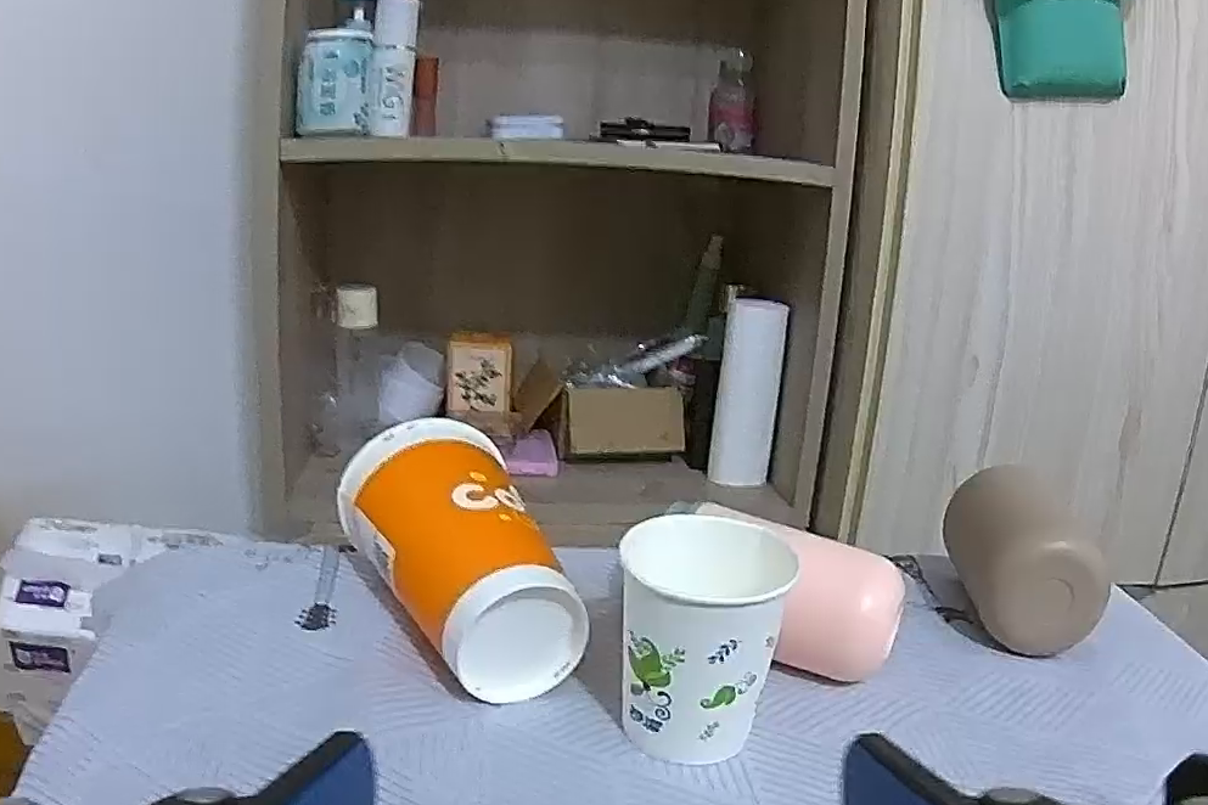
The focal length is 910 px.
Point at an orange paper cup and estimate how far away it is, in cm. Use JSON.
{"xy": [455, 564], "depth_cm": 36.8}
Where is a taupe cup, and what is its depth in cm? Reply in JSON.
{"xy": [1027, 576], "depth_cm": 42.0}
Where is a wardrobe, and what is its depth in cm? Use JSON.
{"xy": [1136, 272], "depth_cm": 71.1}
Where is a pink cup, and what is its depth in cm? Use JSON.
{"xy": [838, 607], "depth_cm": 39.0}
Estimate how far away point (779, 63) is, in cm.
82.5
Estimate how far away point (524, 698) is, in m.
0.377
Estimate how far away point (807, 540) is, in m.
0.410
